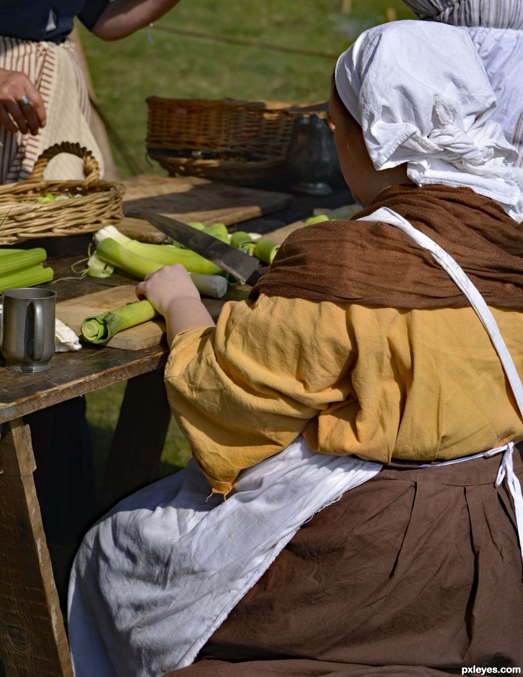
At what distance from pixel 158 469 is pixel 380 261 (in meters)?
2.39

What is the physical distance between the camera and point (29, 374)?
180cm

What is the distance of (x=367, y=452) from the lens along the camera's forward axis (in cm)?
158

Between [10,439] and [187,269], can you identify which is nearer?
[10,439]

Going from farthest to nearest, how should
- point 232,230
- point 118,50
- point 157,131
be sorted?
point 118,50 → point 157,131 → point 232,230

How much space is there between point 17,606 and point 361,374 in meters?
1.10

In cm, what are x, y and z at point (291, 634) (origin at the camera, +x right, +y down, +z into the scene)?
(6, 61, 163)

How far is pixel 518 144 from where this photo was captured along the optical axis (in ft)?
8.11

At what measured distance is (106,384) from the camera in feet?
6.07

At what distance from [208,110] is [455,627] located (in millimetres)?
2870

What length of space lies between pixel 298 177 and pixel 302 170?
0.05m

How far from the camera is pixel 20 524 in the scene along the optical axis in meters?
1.85

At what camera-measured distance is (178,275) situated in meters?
2.21

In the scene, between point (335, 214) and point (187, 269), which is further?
point (335, 214)

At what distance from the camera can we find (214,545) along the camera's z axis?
172 cm

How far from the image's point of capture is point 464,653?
167 cm

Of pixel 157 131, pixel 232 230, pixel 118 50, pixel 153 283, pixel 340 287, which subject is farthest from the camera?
pixel 118 50

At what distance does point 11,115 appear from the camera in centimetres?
307

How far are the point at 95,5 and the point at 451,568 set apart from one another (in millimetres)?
3407

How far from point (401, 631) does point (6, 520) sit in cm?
94

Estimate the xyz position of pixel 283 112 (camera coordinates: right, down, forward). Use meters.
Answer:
(0.11, -1.14, 3.98)

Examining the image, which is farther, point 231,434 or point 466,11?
point 466,11

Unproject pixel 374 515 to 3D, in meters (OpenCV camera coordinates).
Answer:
(0.23, 0.37, 1.63)
